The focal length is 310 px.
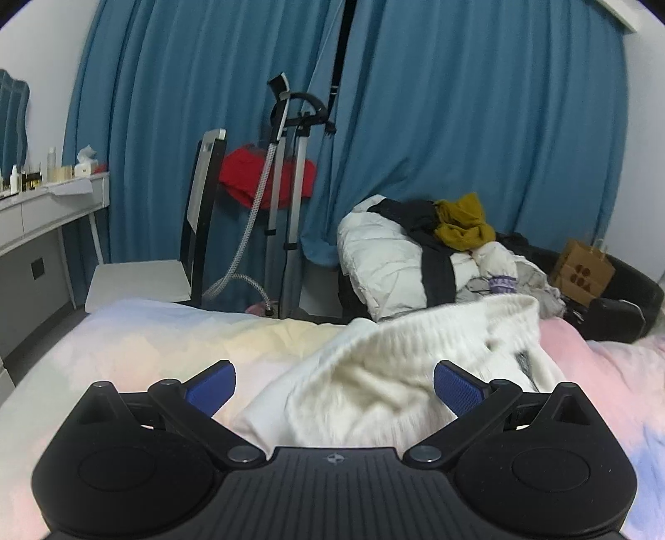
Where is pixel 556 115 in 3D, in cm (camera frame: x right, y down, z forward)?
(118.3, -93.6, 113.6)

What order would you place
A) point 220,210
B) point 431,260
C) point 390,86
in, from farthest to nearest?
point 220,210 → point 390,86 → point 431,260

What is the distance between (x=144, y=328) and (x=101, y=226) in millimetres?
1527

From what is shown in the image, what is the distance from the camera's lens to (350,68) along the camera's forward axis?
1.132 m

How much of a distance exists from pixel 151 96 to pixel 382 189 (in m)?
1.279

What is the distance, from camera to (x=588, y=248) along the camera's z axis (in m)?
1.217

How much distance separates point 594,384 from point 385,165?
3.952ft

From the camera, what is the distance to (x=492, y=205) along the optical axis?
138.6 centimetres

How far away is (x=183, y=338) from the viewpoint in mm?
373

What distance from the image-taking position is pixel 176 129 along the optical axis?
123.8cm

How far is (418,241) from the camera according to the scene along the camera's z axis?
3.598 feet

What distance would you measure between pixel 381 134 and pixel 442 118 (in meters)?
0.310

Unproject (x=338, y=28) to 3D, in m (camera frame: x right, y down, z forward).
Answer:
(0.025, -1.213, 1.058)

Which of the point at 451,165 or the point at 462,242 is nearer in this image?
the point at 462,242

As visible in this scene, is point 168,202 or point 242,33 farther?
point 168,202

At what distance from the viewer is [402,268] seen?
958 millimetres

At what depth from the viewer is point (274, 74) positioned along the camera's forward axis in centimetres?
115.7

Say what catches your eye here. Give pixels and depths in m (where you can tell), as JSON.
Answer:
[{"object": "white trousers", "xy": [373, 374]}, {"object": "bed", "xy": [137, 332], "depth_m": 0.359}]
